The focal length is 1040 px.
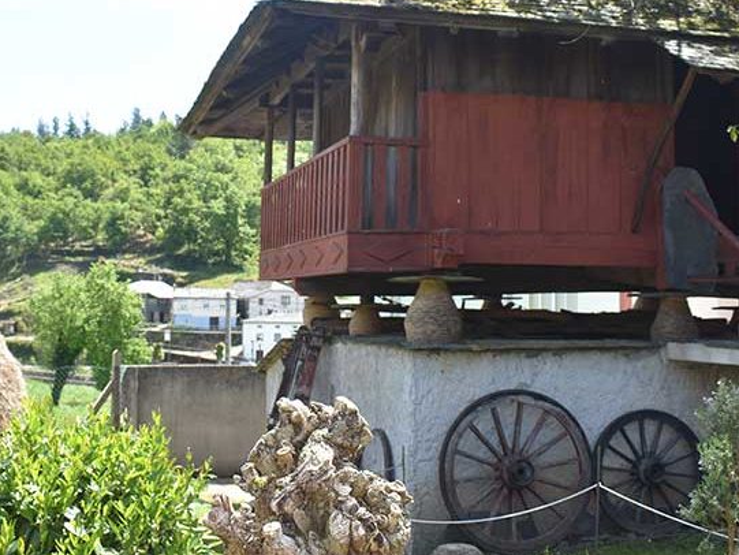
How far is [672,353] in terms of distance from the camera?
9.99 meters

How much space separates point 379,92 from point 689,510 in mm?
5433

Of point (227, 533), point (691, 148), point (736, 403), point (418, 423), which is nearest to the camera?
point (227, 533)

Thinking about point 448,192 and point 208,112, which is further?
point 208,112

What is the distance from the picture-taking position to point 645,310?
11725 millimetres

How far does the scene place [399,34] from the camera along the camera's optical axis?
9.67 m

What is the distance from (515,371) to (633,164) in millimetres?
2278

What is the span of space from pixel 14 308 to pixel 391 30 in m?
69.0

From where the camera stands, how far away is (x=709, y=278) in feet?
32.4

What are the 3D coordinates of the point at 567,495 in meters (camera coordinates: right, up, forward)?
(1.76, -1.95, 9.69)

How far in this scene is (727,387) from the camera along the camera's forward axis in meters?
7.93

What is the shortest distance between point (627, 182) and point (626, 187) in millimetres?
54

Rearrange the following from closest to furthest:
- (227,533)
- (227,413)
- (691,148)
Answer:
1. (227,533)
2. (691,148)
3. (227,413)

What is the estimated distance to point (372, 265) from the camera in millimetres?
9091

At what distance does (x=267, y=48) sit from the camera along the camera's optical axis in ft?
36.6

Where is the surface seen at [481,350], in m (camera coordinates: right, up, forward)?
(0.99, -0.64, 9.44)

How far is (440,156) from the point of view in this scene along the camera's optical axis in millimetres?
9380

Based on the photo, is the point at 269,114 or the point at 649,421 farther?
the point at 269,114

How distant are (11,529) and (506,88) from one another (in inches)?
240

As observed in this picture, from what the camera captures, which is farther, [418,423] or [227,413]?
[227,413]

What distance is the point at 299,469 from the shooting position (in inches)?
177

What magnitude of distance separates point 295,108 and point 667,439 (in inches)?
237

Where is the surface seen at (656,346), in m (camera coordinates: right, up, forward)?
(2.67, -0.63, 10.06)
